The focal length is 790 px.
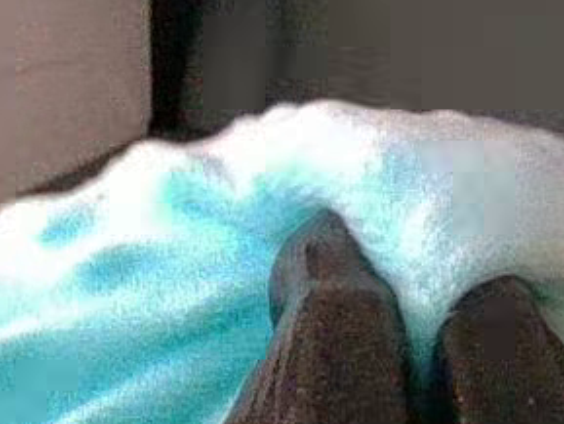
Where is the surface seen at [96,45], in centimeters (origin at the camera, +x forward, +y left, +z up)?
(86.0, 19.9, 18.0)

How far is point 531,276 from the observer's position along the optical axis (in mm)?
87

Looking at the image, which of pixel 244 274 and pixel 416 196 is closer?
pixel 416 196

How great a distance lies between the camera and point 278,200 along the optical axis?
0.347 feet

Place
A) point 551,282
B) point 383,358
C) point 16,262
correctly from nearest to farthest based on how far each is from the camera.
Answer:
point 383,358
point 551,282
point 16,262

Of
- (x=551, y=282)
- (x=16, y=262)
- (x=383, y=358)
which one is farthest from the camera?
(x=16, y=262)

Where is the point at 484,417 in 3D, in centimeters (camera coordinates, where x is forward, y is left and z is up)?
(6.4, -1.7, -1.7)

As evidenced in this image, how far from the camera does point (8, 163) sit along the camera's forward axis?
76.4 centimetres

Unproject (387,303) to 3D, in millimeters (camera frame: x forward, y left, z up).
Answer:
(74, -10, -9)

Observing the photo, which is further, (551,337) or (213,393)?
(213,393)

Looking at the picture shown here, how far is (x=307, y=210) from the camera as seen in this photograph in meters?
0.102

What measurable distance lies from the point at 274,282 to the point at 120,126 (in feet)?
2.811

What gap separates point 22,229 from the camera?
13.0 cm

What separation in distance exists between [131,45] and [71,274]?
0.838 metres

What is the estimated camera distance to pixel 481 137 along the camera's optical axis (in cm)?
9.9

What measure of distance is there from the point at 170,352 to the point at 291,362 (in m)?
0.045

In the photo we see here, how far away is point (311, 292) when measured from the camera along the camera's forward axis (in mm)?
76

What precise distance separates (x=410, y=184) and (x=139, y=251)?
0.151 ft

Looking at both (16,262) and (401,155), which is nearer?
(401,155)

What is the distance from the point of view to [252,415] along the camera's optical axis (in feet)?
0.217

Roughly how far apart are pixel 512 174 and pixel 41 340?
67 millimetres

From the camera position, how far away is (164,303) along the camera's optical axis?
111mm

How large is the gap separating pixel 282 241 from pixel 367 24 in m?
0.743
